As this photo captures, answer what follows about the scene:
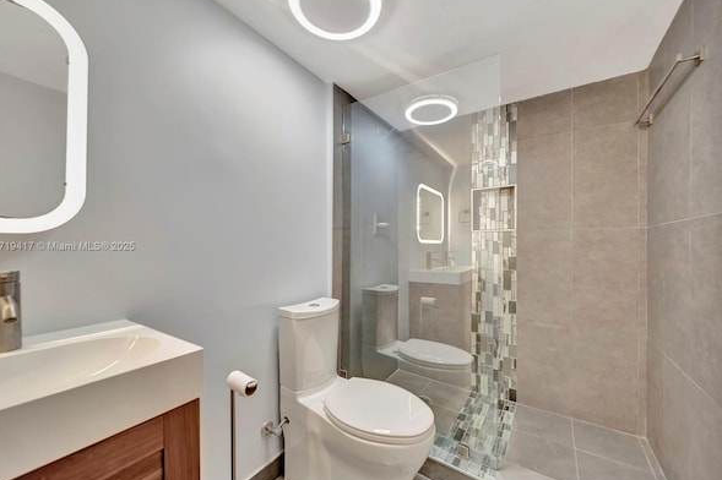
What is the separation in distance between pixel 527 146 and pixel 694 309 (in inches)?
52.6

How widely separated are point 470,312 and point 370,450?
37.4 inches

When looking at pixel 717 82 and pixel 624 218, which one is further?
pixel 624 218

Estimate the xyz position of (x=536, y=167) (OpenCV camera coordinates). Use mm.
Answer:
(1235, -507, 2028)

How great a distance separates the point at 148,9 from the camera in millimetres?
1144

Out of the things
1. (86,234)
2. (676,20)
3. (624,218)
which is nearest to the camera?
(86,234)

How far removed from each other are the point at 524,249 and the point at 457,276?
0.66m

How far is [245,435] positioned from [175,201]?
3.72 ft

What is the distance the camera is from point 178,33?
1.23 m

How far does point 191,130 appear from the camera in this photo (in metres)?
1.25

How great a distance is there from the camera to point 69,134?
0.95m

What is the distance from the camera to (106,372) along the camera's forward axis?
0.71 metres

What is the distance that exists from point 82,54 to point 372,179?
142cm

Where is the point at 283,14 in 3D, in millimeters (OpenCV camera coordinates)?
(-349, -1030, 1382)

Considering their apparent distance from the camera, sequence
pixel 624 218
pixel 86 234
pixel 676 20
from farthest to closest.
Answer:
pixel 624 218, pixel 676 20, pixel 86 234

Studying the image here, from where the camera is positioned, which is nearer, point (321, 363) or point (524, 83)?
point (321, 363)

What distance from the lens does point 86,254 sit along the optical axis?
3.19 ft

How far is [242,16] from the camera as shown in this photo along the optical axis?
1.42 m

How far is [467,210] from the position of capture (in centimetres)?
168

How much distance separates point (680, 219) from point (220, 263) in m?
2.07

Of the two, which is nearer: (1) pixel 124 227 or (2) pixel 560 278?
(1) pixel 124 227

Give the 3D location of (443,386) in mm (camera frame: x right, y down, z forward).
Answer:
(504, 895, 1742)

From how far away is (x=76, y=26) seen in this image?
0.98 metres
